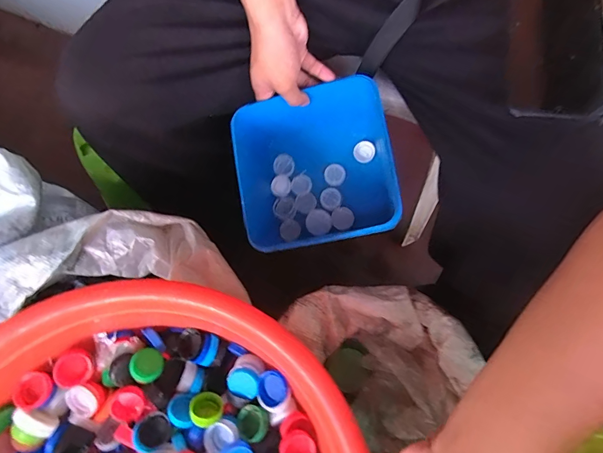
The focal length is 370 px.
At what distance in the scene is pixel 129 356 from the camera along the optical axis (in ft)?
1.233

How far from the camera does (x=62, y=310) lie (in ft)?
1.033

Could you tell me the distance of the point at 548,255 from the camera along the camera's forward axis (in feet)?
1.291

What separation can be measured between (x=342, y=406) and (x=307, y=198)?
30.6cm

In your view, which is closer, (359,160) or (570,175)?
(570,175)

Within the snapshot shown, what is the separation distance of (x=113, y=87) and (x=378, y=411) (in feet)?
1.498

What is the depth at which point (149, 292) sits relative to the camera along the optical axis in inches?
12.74

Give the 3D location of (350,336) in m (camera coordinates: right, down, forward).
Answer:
(0.061, 0.138, 0.479)

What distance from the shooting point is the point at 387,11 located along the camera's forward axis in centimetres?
41.1

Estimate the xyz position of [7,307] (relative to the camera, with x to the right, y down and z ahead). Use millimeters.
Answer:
(-362, 99, 451)

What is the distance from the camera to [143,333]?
0.390 m

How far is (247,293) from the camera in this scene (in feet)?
1.561

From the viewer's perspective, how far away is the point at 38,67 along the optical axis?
1.041 metres

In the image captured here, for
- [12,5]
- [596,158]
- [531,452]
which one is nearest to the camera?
[531,452]

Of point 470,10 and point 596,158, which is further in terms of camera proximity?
point 470,10

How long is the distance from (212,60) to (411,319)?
37.9 centimetres

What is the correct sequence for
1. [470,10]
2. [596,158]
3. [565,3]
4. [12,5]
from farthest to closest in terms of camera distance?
1. [12,5]
2. [565,3]
3. [470,10]
4. [596,158]

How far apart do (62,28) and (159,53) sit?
1.021 meters

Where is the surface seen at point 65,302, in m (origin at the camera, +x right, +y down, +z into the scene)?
(-0.203, 0.065, 0.317)

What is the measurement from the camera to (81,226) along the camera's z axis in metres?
0.471

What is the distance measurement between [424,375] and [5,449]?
0.422m

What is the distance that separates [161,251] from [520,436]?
403 millimetres

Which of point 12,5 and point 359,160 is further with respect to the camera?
point 12,5
